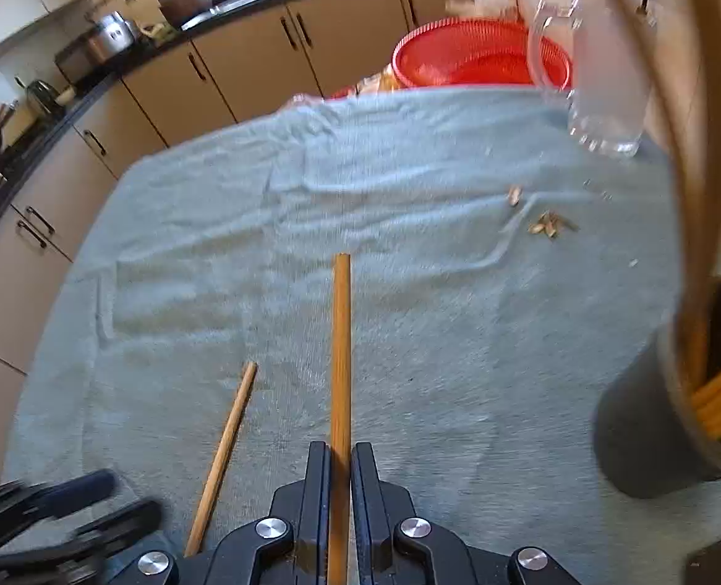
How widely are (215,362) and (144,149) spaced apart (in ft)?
4.847

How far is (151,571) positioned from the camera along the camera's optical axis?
0.167 feet

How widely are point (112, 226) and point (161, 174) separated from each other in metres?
0.096

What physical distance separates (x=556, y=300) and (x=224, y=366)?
0.228 metres

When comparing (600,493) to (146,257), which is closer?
(600,493)

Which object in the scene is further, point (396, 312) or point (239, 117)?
point (239, 117)

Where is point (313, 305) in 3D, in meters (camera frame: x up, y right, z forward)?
(-0.009, -0.033, 0.261)

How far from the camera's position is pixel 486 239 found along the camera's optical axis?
0.264 m

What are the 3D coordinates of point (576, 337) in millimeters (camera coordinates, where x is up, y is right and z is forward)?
(-23, 135, 208)

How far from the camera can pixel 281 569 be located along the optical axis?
0.061m

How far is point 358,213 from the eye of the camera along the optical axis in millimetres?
304

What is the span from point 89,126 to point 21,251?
0.545m

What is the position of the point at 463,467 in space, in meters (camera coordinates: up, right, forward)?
(-0.090, 0.056, 0.180)

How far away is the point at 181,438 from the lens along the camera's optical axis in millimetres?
221

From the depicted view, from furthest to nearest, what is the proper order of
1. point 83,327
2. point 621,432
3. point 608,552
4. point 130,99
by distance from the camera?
point 130,99
point 83,327
point 621,432
point 608,552

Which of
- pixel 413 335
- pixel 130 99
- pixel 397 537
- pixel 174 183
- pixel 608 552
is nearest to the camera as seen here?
pixel 397 537

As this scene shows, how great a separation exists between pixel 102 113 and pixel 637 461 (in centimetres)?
163.0

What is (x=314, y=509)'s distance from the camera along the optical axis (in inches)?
3.16

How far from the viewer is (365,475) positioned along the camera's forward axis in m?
0.096

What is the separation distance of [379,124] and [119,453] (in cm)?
39.3

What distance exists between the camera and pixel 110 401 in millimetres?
251

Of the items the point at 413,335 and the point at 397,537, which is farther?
the point at 413,335

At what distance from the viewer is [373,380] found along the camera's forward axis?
22.0cm
